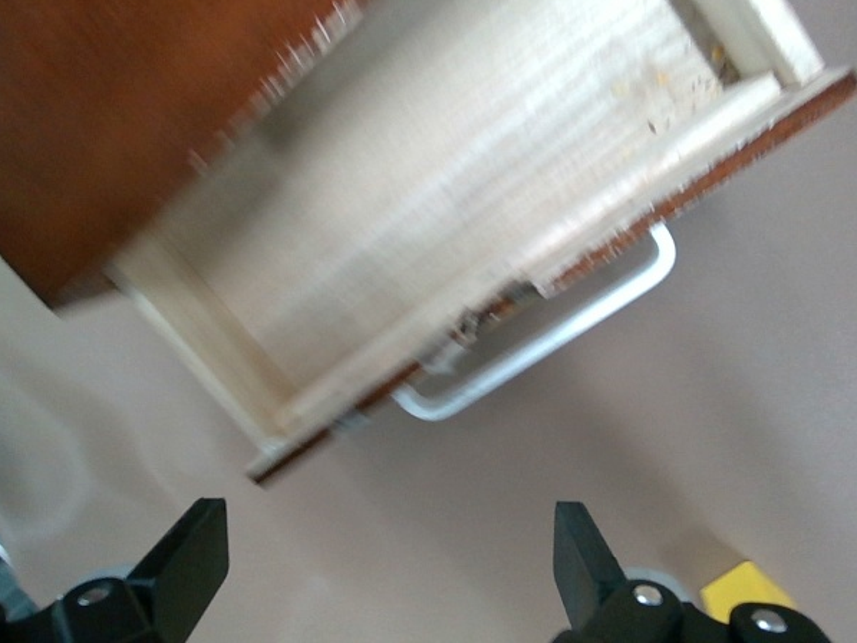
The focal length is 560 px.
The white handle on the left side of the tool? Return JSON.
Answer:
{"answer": false}
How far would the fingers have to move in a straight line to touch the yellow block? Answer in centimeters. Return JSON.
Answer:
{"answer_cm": 42.4}
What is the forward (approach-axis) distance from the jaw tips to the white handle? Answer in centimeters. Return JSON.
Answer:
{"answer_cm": 11.9}
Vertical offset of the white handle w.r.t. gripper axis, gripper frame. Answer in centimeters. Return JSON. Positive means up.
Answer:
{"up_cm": 5.9}
